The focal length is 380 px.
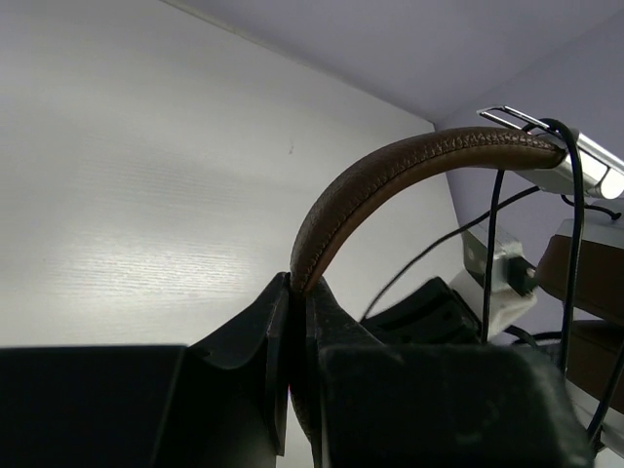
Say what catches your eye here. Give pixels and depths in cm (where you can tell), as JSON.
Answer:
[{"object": "thin black cord", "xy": [491, 253]}, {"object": "headband", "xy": [390, 175], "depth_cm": 11.5}]

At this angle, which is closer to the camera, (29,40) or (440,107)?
(29,40)

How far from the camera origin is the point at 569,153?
123mm

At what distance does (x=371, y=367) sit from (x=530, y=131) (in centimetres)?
13.3

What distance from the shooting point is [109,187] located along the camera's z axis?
40.8 centimetres

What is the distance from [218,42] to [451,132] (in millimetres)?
561

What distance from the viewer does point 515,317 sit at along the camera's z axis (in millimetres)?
266

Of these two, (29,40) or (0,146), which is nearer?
(0,146)

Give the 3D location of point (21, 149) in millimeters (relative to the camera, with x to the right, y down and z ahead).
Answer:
(-286, -88, 368)

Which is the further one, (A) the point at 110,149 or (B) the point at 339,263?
(B) the point at 339,263

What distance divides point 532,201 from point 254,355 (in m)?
0.828

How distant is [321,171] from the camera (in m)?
0.627

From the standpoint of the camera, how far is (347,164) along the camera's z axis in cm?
67.5

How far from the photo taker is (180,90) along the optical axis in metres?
0.505

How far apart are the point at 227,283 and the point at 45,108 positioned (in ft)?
0.873

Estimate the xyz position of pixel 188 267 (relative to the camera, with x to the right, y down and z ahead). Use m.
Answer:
(-0.144, 0.032, 0.436)

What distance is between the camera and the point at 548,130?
12.4cm

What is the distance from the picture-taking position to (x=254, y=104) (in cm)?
58.1
